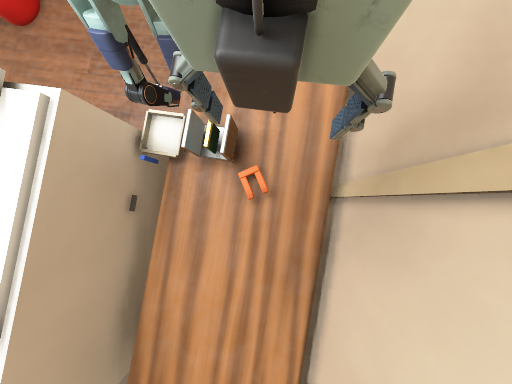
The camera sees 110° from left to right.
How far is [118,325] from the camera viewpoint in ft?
1.547

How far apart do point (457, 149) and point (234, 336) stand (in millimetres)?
497

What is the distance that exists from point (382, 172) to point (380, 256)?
0.382 feet

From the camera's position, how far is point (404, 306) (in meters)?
0.181

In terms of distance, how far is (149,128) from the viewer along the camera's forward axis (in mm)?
441

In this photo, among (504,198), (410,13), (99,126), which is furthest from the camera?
(99,126)

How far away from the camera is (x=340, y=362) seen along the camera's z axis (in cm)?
28.4

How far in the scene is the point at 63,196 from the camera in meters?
0.298

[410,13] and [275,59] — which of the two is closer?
[275,59]

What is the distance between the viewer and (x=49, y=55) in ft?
4.659

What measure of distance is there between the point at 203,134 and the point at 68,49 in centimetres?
192.9

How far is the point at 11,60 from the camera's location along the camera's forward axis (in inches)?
57.15

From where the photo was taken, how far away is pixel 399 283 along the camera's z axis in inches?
7.57

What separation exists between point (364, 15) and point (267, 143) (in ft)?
1.193

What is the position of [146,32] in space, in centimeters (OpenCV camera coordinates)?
(-82.3, -119.8, 134.9)

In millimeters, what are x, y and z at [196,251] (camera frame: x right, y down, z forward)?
(-141, 141, 425)

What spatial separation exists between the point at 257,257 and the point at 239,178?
187mm

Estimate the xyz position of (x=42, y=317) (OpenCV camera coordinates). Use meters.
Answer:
(-0.354, 0.208, 0.298)

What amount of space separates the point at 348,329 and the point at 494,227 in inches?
9.68

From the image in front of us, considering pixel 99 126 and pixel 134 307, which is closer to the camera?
pixel 99 126

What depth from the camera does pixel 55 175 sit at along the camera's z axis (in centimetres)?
28.3

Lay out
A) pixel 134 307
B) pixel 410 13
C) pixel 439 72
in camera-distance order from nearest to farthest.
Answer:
pixel 439 72
pixel 410 13
pixel 134 307

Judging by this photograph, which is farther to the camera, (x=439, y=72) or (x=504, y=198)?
(x=439, y=72)
